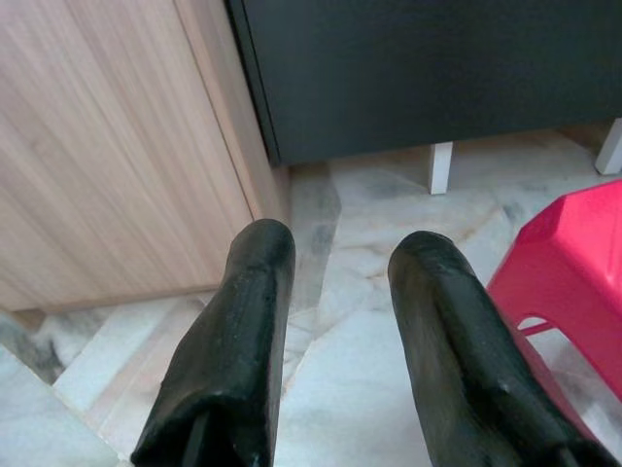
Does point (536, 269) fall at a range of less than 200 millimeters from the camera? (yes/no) no
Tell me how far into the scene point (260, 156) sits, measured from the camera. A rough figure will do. Point (260, 156) sits about 67 centimeters away.
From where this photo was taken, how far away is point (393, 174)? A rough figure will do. Close to 102 centimeters.
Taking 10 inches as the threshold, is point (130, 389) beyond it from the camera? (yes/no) yes
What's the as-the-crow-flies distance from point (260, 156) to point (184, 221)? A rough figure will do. My estimate is 17 centimeters.
